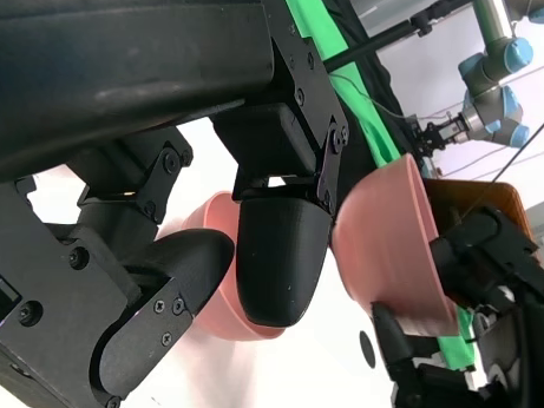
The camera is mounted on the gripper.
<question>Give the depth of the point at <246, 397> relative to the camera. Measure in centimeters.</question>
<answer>around 37.5 centimeters</answer>
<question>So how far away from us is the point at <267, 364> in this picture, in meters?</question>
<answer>around 0.426 meters</answer>
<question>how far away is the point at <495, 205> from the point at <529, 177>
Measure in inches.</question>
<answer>around 41.8 inches</answer>
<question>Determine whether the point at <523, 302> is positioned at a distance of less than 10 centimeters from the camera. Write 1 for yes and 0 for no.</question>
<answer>0</answer>
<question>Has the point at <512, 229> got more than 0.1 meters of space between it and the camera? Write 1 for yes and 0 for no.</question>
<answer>1</answer>
